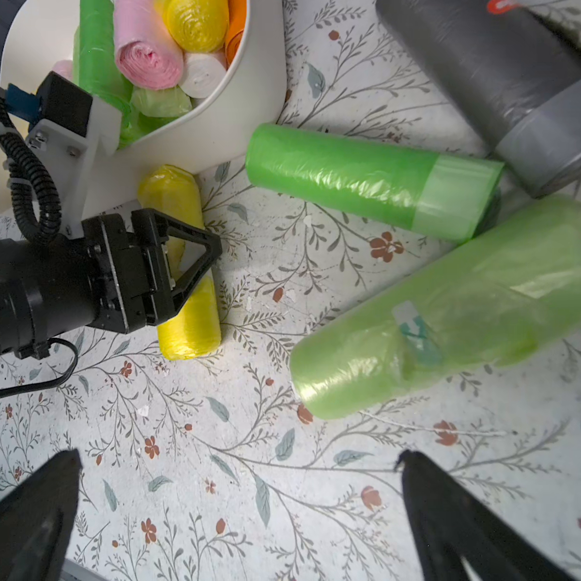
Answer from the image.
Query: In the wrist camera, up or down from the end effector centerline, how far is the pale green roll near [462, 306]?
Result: 0.016 meters up.
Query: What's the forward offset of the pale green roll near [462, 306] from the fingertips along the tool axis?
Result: 0.063 meters.
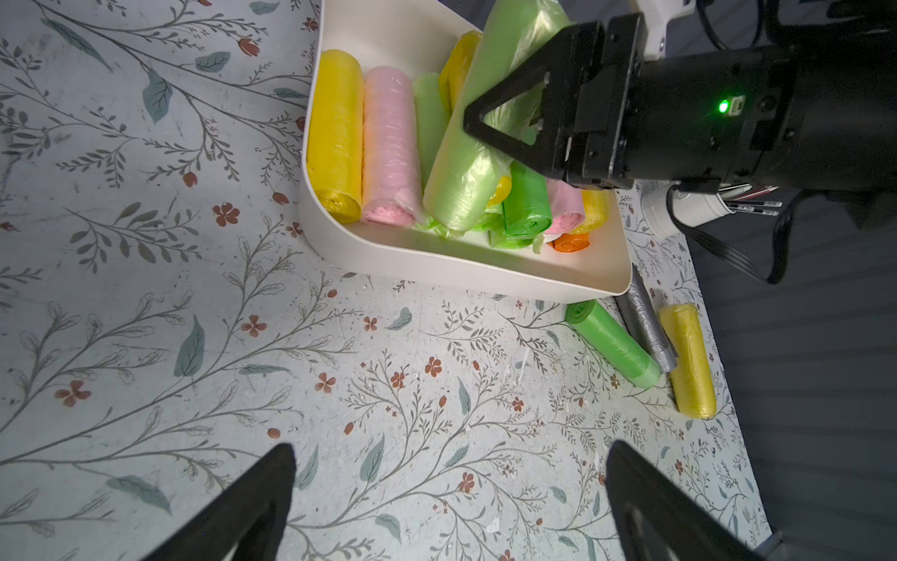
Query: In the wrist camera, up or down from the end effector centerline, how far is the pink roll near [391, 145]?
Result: 0.063 meters up.
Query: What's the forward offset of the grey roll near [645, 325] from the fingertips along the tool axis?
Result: 0.300 meters.
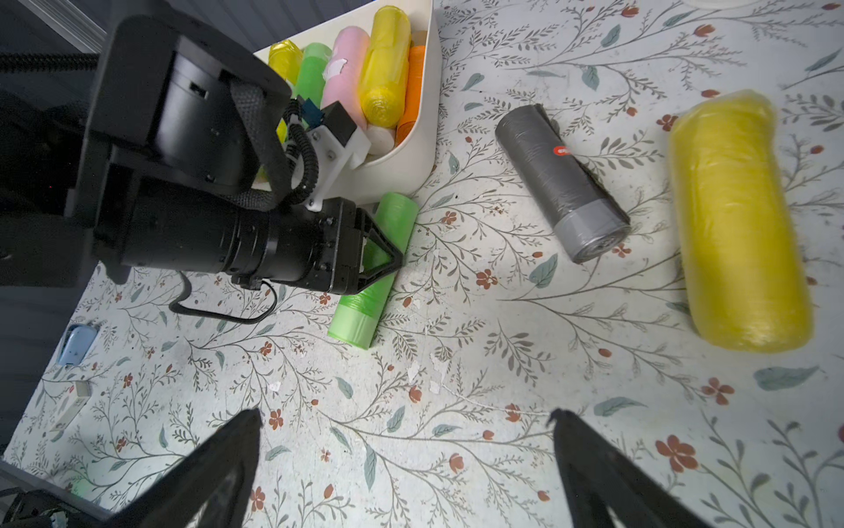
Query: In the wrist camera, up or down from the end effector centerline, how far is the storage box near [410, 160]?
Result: 0.039 meters up.
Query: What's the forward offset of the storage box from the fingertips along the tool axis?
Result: 0.239 meters.
